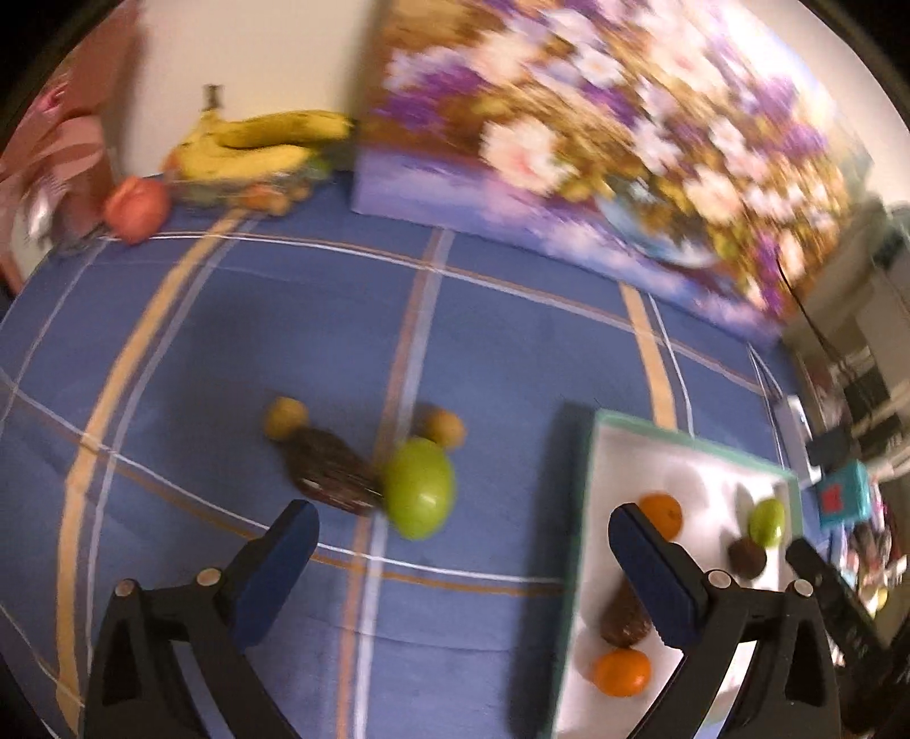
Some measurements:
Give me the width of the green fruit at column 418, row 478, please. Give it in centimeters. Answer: 3.6 centimeters
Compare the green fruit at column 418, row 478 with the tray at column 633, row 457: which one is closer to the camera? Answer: The green fruit
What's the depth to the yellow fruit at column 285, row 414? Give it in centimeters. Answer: 17.8 centimeters
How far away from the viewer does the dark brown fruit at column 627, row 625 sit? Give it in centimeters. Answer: 15.1 centimeters
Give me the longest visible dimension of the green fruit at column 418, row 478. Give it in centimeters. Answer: 5.2 centimeters
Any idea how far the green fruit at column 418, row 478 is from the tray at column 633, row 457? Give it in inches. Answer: 6.4 inches
